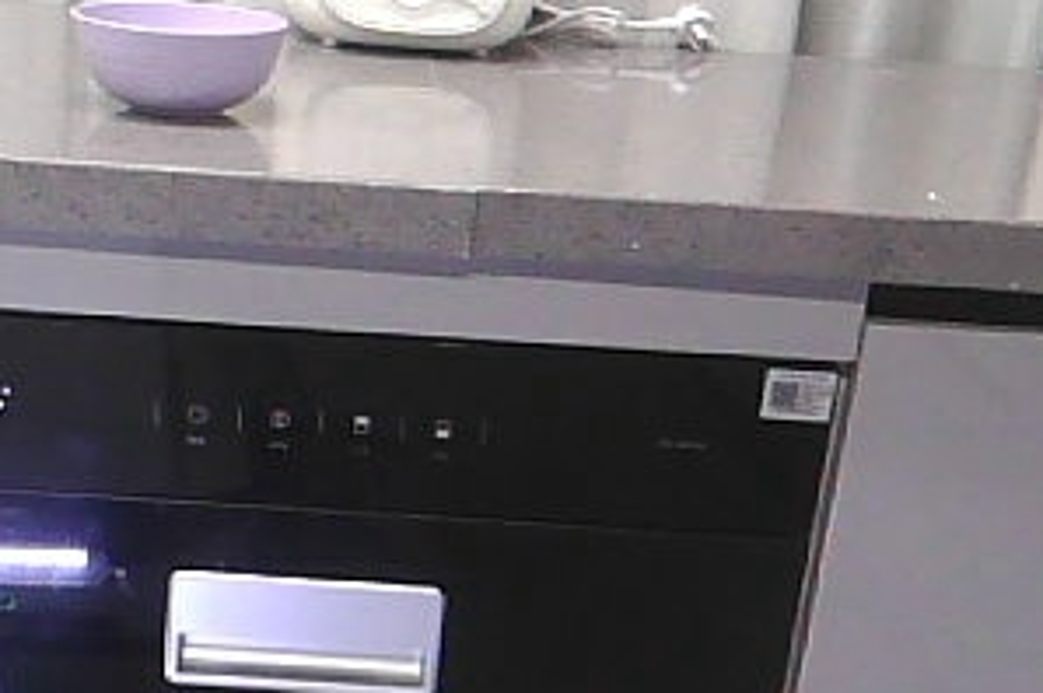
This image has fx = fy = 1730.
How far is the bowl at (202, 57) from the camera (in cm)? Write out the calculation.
Real size ≈ 11.2 cm
Opposite edges: (89, 57), (278, 57)
Size in the image = 278 − 89 = 189 px
Depth = focal length × real size ÷ size in the image = 1730 × 11.2 ÷ 189 = 102.5 cm
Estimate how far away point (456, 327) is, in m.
0.967
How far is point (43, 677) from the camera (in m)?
1.041
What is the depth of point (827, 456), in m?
1.002
